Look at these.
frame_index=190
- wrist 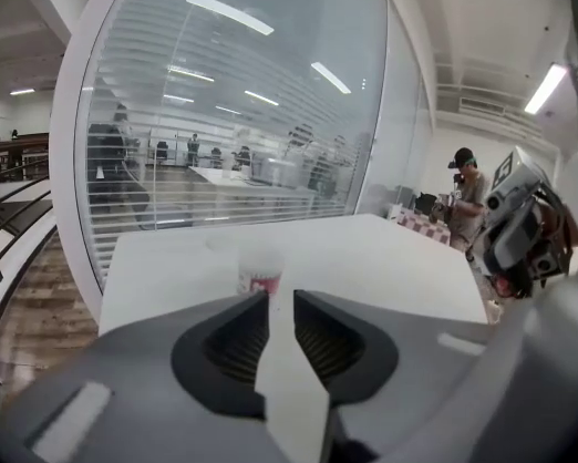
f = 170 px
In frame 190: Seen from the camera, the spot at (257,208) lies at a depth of 19 inches.
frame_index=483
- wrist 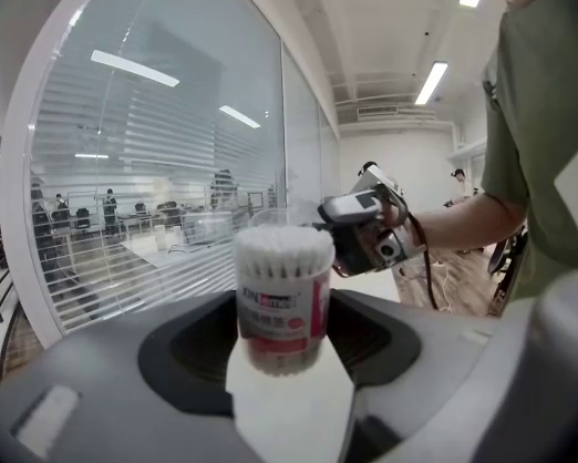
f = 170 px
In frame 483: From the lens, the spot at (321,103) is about 71 inches away.
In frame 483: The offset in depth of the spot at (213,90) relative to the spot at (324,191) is -65 inches.
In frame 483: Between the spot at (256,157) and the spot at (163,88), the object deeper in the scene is the spot at (256,157).
